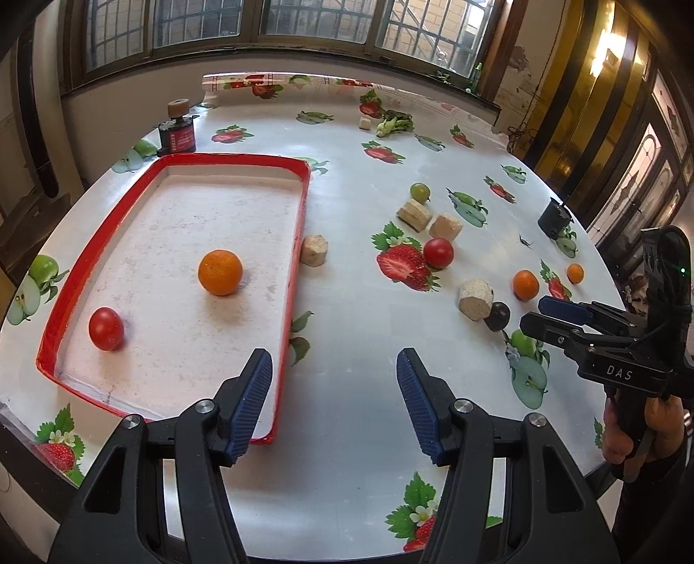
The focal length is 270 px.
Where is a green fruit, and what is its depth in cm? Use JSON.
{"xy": [420, 191], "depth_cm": 32.3}
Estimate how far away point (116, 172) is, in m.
0.265
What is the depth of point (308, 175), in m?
0.281
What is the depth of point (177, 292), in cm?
19.6
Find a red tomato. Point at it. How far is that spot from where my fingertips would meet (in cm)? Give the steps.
Where the fingertips would meet: at (332, 354), depth ≈ 13.1 cm
Red tomato: at (437, 251), depth ≈ 25.3 cm
Ahead = object depth - fingertip depth = 25.3 - 13.1 = 12.2 cm
Right of the fingertips ≈ 10.5 cm
Down from the fingertips ≈ -6.8 cm
Distance = √(ahead² + right² + down²) = √(12.2² + 10.5² + (-6.8)²) = 17.5 cm
